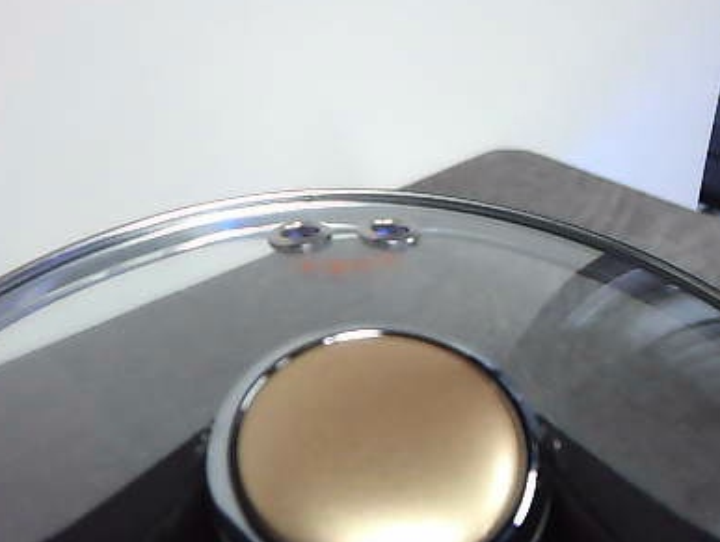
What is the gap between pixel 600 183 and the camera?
1.089 meters

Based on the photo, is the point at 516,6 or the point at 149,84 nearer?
the point at 149,84

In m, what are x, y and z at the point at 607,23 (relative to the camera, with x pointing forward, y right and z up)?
(1.255, 0.368, 0.368)

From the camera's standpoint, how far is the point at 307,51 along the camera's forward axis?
897mm

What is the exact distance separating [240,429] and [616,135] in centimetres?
140.7

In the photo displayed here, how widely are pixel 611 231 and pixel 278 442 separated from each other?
92.5 cm

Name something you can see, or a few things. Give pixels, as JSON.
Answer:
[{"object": "glass lid", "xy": [142, 311]}]

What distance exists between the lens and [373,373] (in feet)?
0.357

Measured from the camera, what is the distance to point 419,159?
109.4cm

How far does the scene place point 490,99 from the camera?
1141 millimetres

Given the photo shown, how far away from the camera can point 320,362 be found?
0.364ft

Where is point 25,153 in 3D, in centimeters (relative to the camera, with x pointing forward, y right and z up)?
(74.0, -28.9, 10.1)

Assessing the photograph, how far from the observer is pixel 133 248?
0.195 metres

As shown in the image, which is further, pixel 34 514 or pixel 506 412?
pixel 34 514

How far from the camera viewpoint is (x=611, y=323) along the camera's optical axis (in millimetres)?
181

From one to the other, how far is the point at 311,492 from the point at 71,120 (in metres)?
0.722

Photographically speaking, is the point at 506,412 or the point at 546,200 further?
the point at 546,200

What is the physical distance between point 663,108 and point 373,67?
2.408 ft
